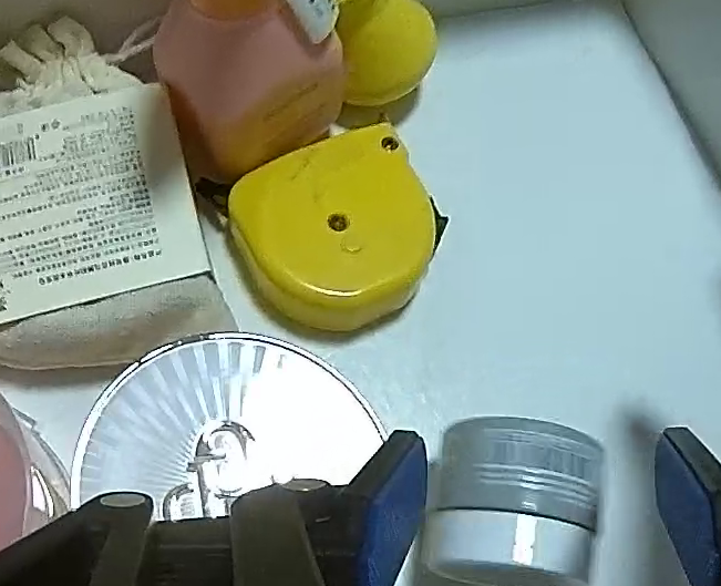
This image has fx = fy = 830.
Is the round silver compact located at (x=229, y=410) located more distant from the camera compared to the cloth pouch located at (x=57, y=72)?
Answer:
nope
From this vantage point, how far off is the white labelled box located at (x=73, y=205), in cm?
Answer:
Looks like 19.9 centimetres.
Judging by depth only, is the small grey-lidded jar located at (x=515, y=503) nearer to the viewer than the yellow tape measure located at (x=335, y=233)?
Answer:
yep
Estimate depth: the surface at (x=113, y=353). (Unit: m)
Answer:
Close to 0.202 metres.
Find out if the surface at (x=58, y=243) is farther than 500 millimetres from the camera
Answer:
nope
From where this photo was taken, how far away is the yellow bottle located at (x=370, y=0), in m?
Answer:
0.219 metres.
